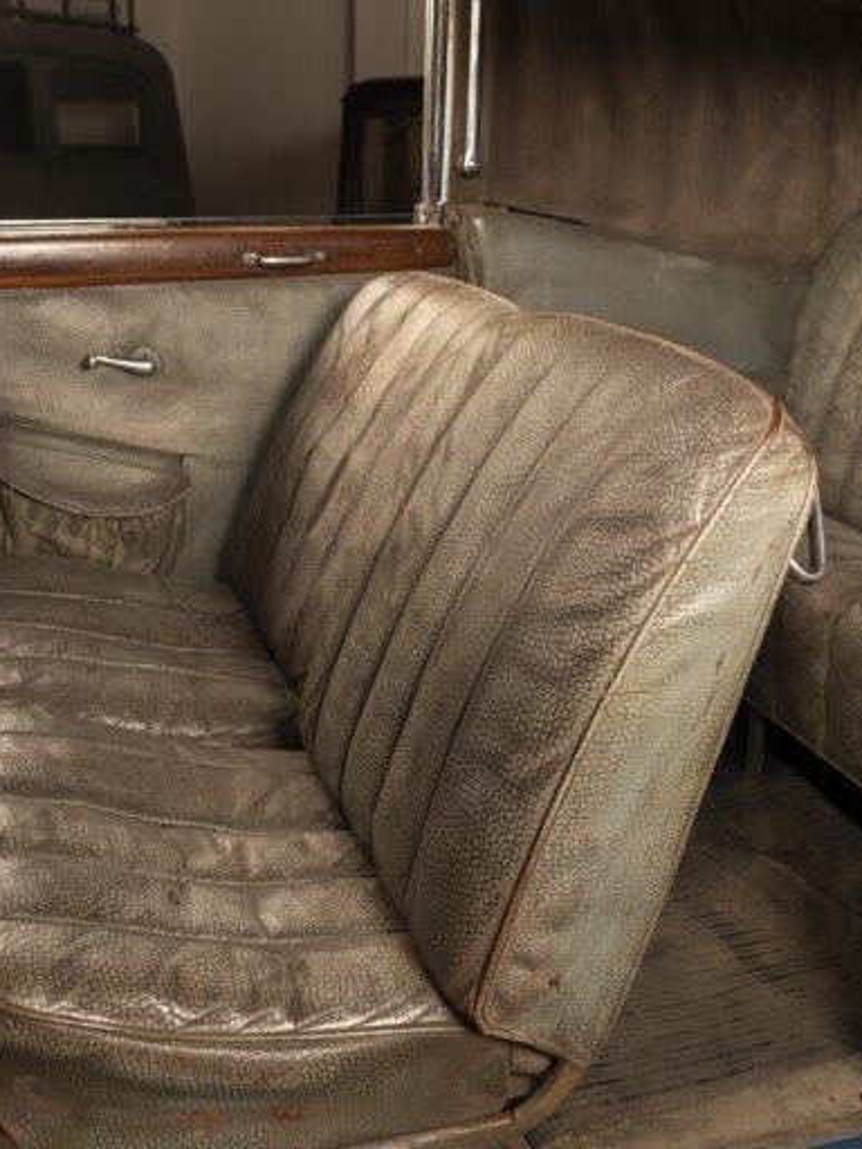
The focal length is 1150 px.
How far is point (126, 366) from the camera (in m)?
1.68
